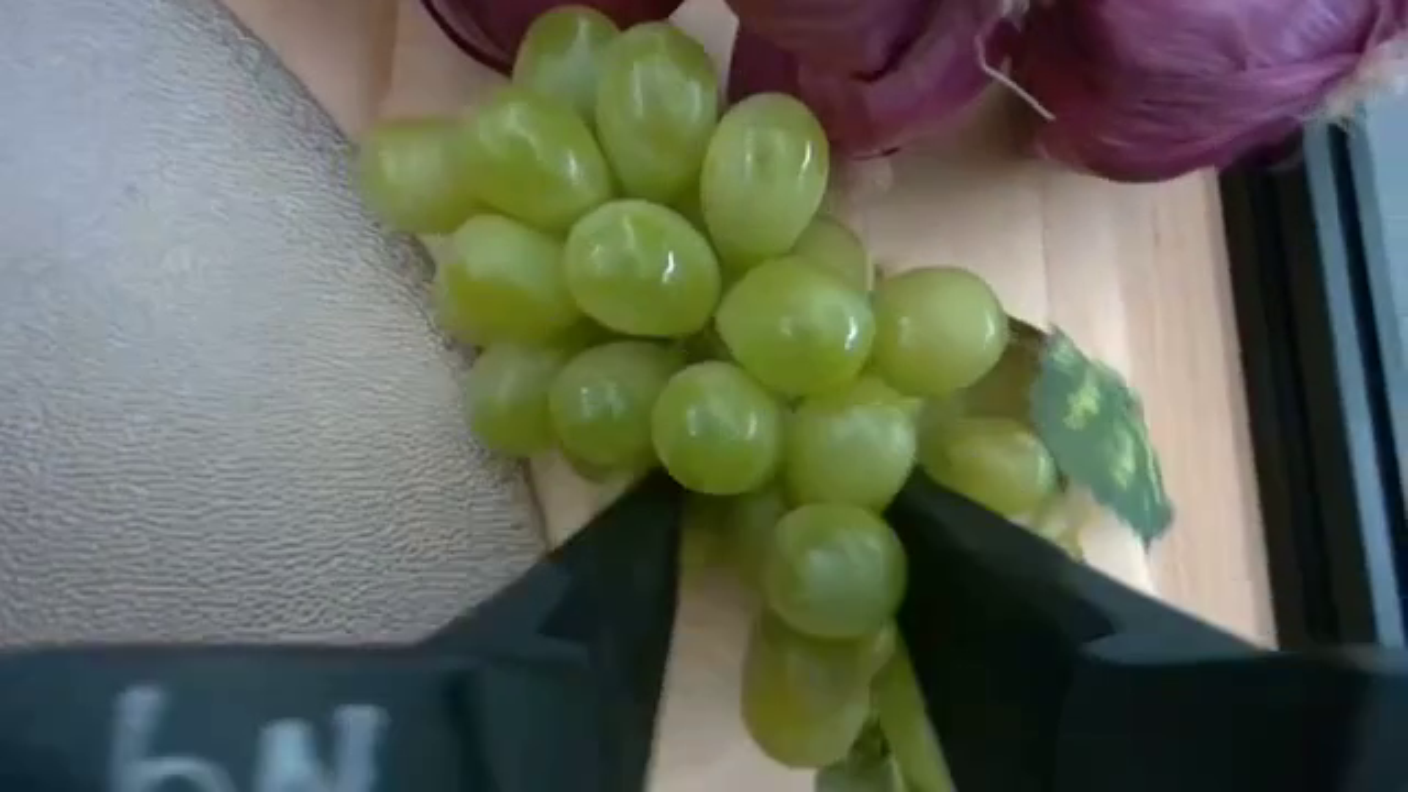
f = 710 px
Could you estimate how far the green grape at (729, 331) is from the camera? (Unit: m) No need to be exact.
The depth is 0.09 meters.
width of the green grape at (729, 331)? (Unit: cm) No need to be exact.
Something like 2 centimeters.
